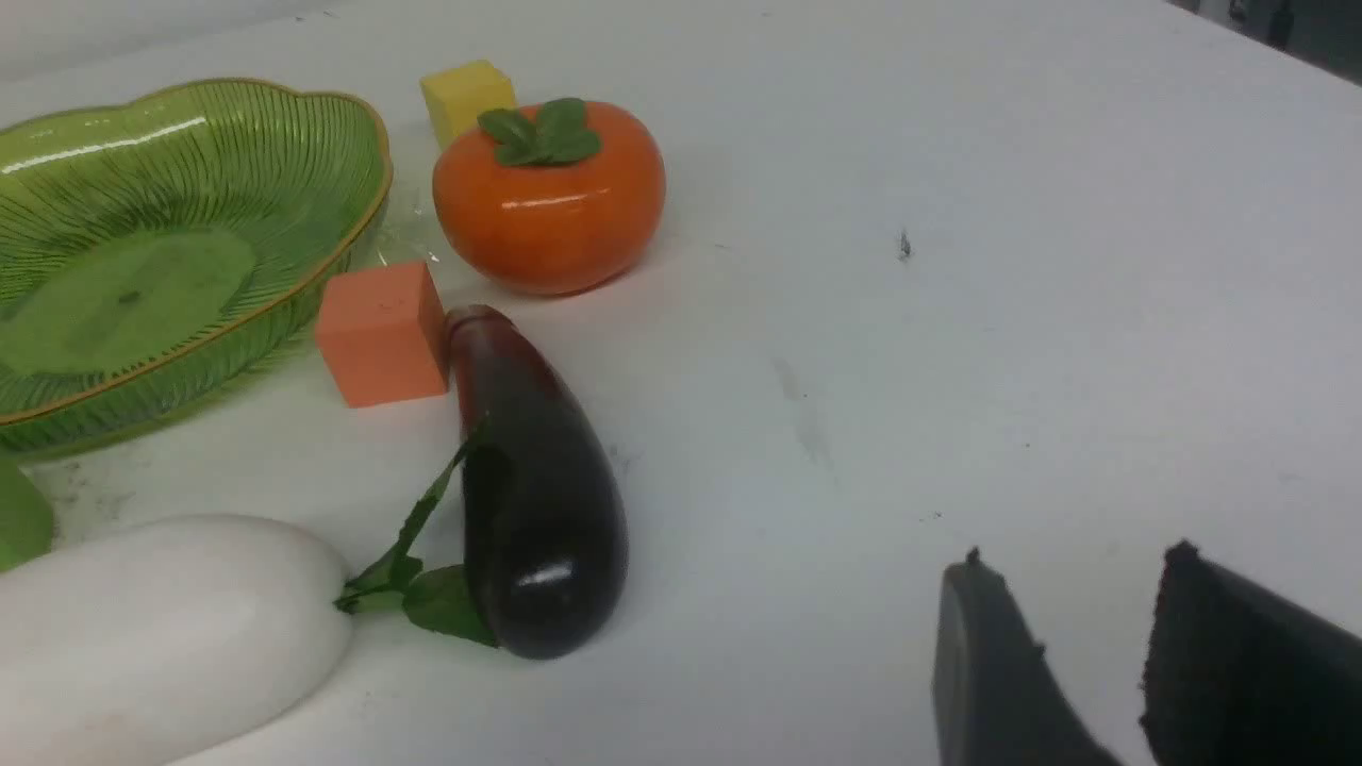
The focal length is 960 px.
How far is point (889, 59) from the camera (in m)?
0.50
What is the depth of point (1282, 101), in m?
0.43
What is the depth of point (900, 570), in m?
0.27
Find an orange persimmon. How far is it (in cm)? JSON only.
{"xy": [550, 177], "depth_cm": 34.7}
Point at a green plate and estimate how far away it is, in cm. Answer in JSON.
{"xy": [192, 198], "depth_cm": 46.0}
